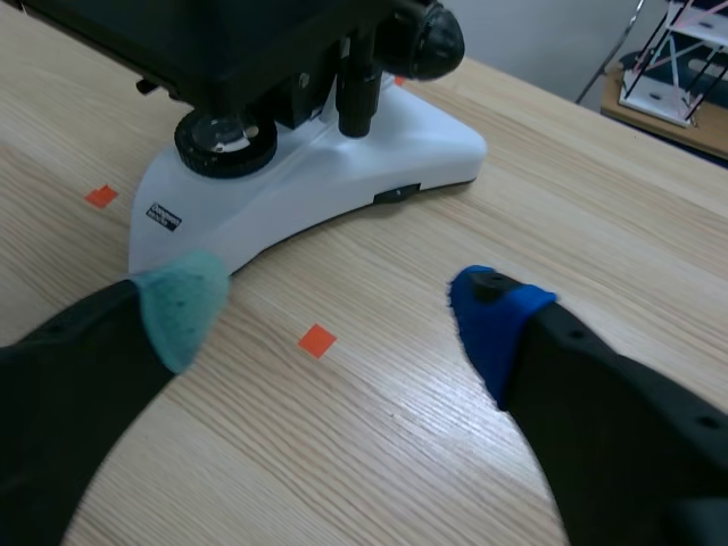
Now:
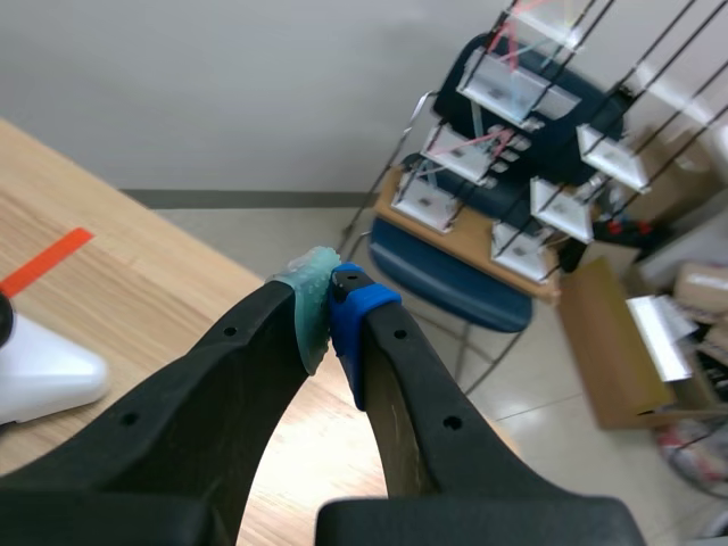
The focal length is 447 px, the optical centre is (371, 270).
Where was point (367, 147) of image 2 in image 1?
[566, 63]
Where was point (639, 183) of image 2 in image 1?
out of view
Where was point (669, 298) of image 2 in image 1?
out of view
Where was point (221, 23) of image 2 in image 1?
out of view
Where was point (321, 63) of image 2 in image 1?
out of view
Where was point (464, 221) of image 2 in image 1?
[706, 113]
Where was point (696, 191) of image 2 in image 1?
out of view
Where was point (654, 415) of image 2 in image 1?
out of view
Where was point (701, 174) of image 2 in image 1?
out of view
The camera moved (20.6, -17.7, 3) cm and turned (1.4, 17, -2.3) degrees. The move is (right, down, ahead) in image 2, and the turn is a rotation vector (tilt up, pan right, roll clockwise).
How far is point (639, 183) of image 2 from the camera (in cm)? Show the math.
Match in image 1: out of view, so can't triangulate
Depth ≈ 91.5 cm
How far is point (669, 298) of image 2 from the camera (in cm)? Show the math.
Match in image 1: out of view, so can't triangulate
Depth ≈ 159.0 cm
